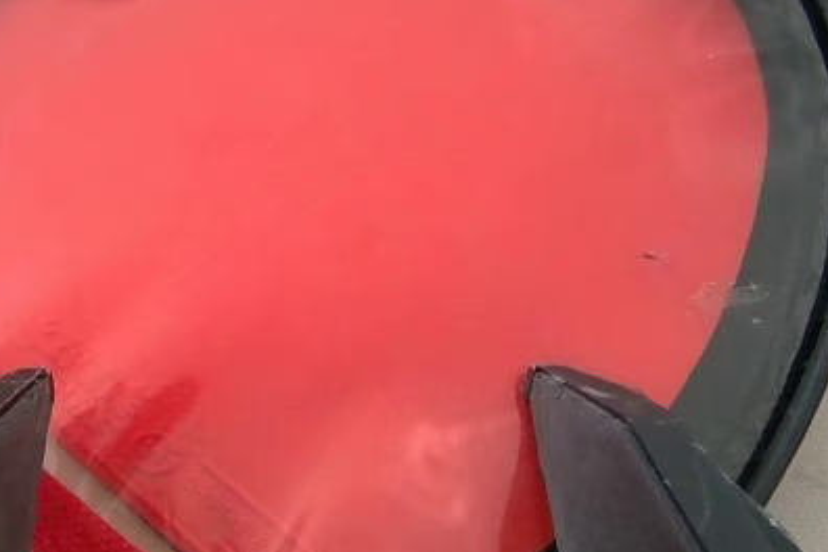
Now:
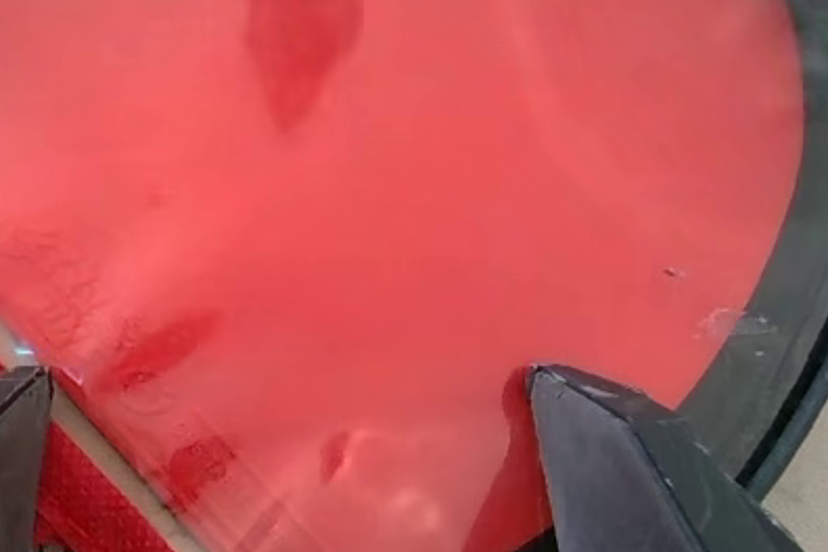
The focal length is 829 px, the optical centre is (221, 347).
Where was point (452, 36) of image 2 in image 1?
[427, 73]
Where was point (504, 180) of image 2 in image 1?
[484, 201]
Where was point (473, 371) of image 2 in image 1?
[462, 384]
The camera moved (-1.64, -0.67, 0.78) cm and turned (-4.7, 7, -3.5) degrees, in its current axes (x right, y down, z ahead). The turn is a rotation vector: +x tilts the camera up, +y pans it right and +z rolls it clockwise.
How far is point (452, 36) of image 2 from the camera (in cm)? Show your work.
In image 1: (427, 73)
Lens distortion: small
With the camera's turn undone = (427, 73) rotated by (4.7, -7, 3.5) degrees = (345, 13)
Disparity in x = 345 − 452 = -107 px
Pixels from centre = 345 − 221 = 124 px
Depth = (focal length × move right − pixels from centre × move ahead) / disparity = (829 × (-1.64) − 124 × 0.78) / (-107) = (-1359.56 − 96.72) / (-107) = -1456.28 / (-107) = 13.6 cm
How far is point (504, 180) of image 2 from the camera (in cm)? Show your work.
In image 1: (484, 201)
Lens distortion: small
With the camera's turn undone = (484, 201) rotated by (4.7, -7, 3.5) degrees = (390, 149)
Disparity in x = 390 − 504 = -114 px
Pixels from centre = 390 − 221 = 169 px
Depth = (focal length × move right − pixels from centre × move ahead) / disparity = (829 × (-1.64) − 169 × 0.78) / (-114) = (-1359.56 − 131.82) / (-114) = -1491.38 / (-114) = 13.1 cm
